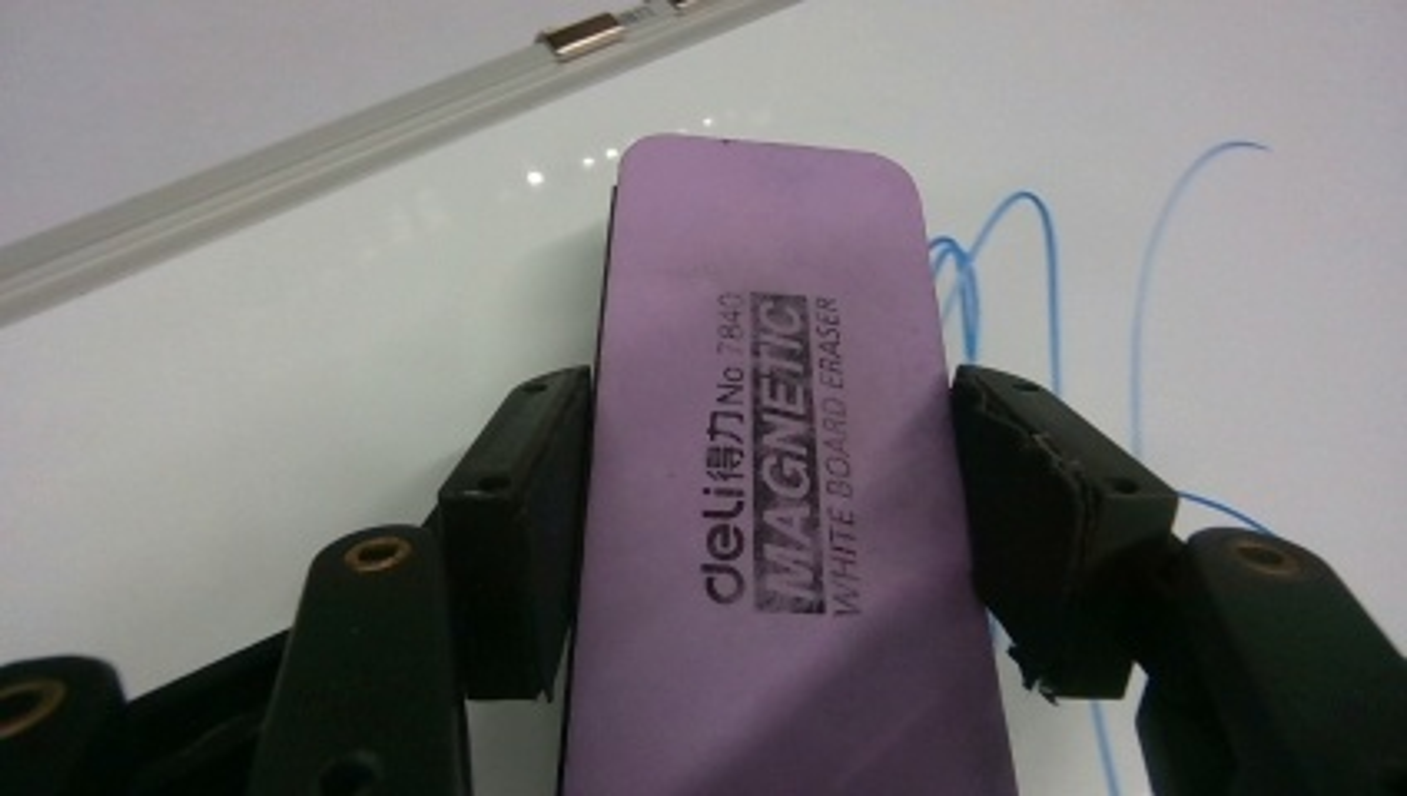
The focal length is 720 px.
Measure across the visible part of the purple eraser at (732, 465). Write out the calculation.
Actual size ≈ 4.3 cm
Edge pixels: (595, 465), (954, 465)
Size in the image = 954 - 595 = 359 px
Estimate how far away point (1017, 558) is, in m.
0.077
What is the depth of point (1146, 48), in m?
0.187
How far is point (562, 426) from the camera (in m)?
0.081
